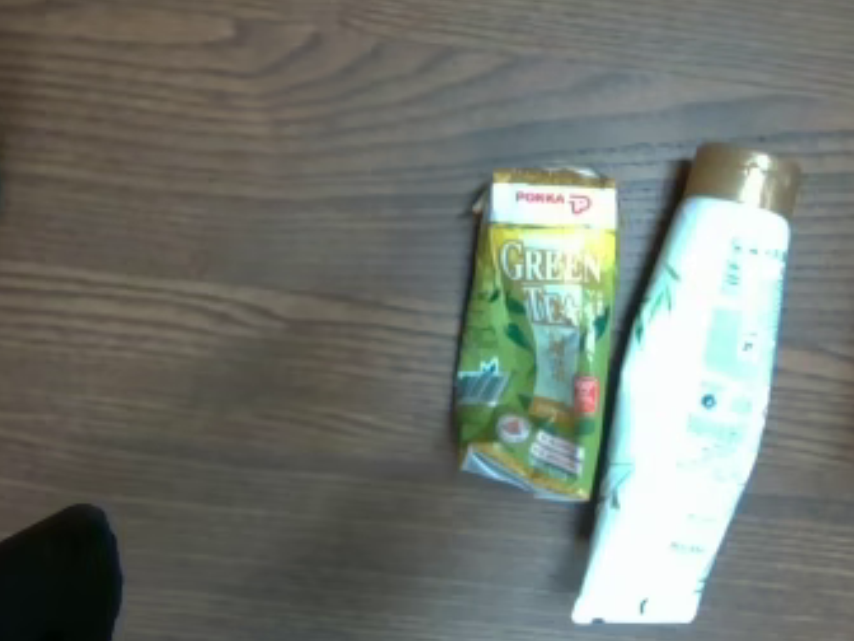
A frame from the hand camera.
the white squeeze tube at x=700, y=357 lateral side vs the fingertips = right
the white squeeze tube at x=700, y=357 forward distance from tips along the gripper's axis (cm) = 22.6
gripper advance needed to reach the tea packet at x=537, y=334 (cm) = 22.1
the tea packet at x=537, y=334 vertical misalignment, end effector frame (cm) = down by 10.3
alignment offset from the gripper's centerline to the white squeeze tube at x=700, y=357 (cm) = right by 6.9 and down by 11.8
